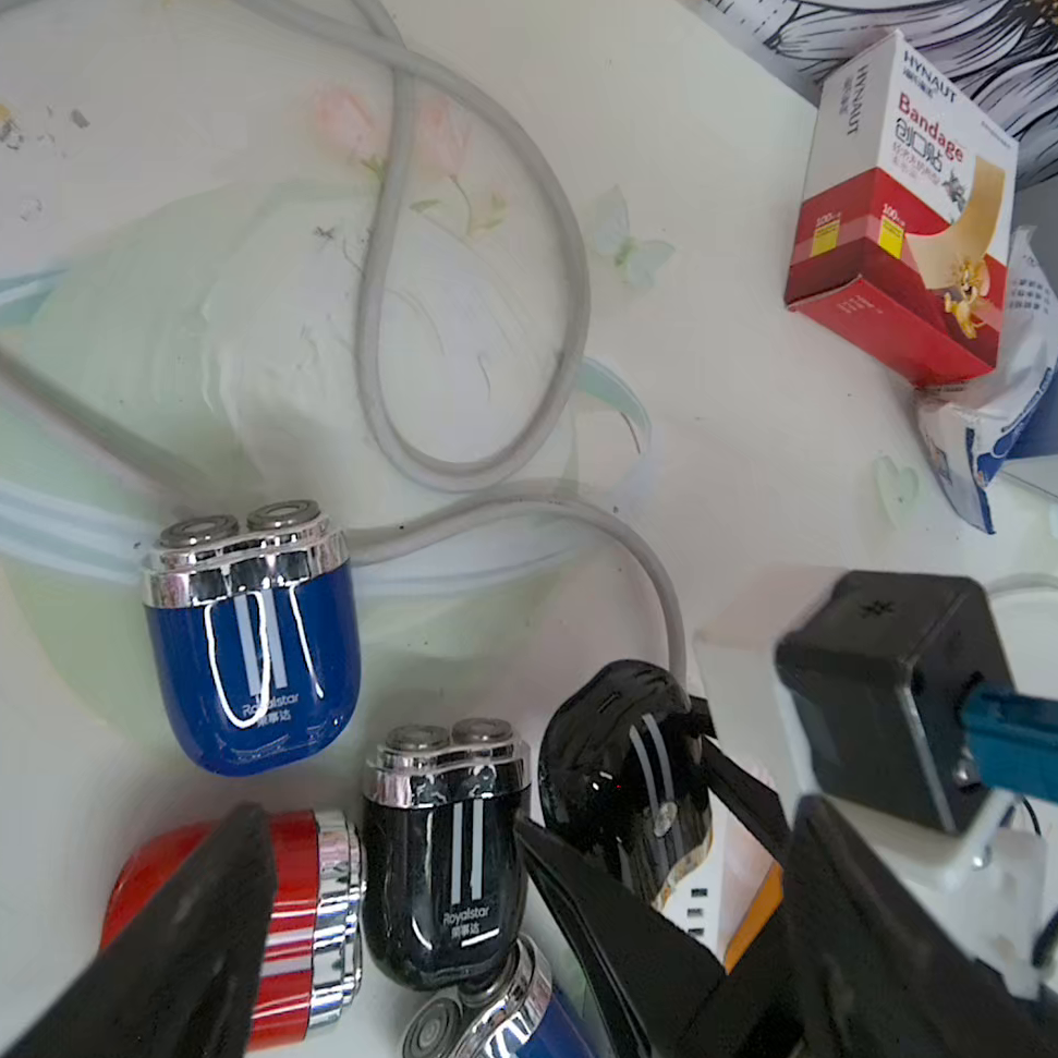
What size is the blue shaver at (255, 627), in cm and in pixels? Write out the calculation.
Actual size ≈ 6.9 cm
Edges: (233, 518), (283, 766)
Size in pixels = √((283 - 233)² + (766 - 518)²) = 253 px
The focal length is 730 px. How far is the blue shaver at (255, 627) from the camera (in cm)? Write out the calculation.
Distance from the camera = focal length · actual size / size in pixels = 730 · 6.9 / 253 = 19.9 cm
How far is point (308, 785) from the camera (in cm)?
24.1
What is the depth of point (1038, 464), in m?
0.396
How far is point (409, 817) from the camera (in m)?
0.224
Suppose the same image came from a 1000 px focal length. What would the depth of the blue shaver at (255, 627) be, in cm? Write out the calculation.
Distance from the camera = focal length · actual size / size in pixels = 1000 · 6.9 / 253 = 27.3 cm
